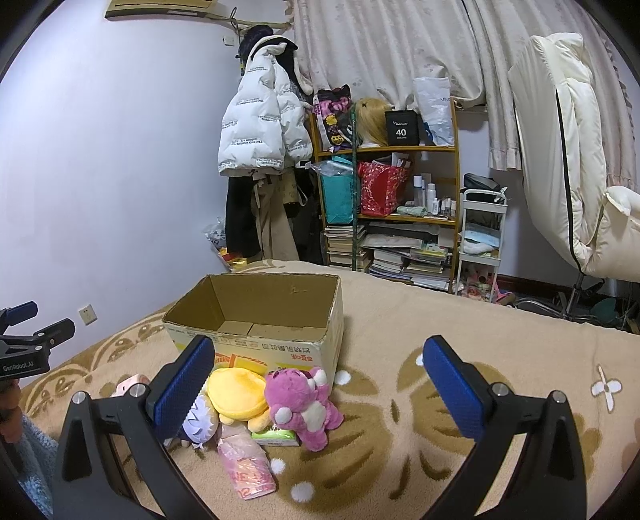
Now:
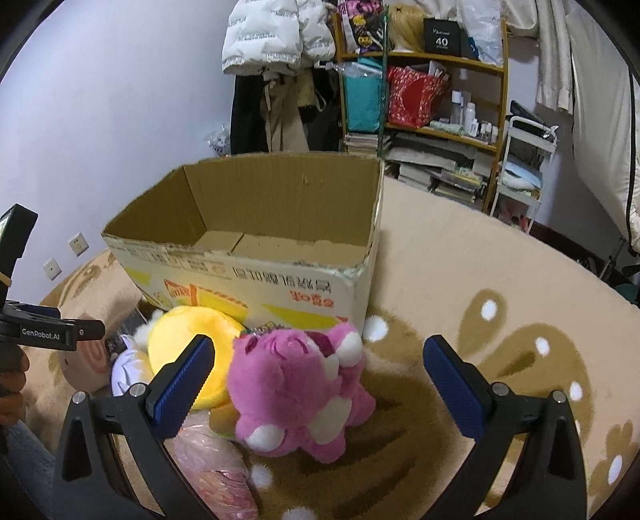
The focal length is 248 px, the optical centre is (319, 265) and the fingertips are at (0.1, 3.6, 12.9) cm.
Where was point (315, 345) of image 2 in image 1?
[303, 374]
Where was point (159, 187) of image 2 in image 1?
[195, 290]
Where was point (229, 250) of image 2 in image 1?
[247, 333]
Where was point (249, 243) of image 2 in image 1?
[258, 329]
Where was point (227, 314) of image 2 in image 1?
[253, 371]
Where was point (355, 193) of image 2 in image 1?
[324, 297]
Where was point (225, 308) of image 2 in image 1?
[252, 367]
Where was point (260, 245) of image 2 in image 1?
[266, 331]
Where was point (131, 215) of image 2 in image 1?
[179, 309]
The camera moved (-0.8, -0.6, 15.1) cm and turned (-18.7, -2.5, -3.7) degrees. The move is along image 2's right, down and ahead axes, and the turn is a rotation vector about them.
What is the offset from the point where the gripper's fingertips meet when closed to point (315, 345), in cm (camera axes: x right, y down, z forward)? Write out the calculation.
Match in image 1: (303, 374)
Lens distortion: too large to triangulate
Estimated depth: about 10.3 cm
Right of the camera = (x - centre x) * depth / focal length = (315 - 319) * 10.3 / 248 = -0.2 cm
Down from the camera = (y - centre y) * depth / focal length = (345 - 265) * 10.3 / 248 = 3.3 cm
Offset = (right, down, depth) - fingertips = (-0.2, 3.3, 10.3) - (0.1, 3.6, 12.9) = (-0.3, -0.3, -2.6) cm
Between the fingers? yes
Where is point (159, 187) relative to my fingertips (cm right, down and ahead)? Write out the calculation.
Match in image 1: (195, 290)
Lens distortion: too large to triangulate
Estimated depth: about 23.5 cm
Right of the camera: about -18.7 cm
Down from the camera: about -9.2 cm
Offset = (right, down, depth) - fingertips = (-18.7, -9.2, 23.5) - (0.1, 3.6, 12.9) = (-18.8, -12.8, 10.6) cm
Between the fingers? no
